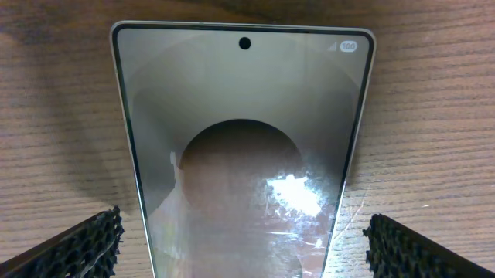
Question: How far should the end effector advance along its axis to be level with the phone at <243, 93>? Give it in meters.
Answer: 0.015 meters

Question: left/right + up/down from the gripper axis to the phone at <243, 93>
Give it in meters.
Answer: left: 0.001 meters, up: 0.048 meters

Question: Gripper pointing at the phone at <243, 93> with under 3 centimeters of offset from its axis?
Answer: no

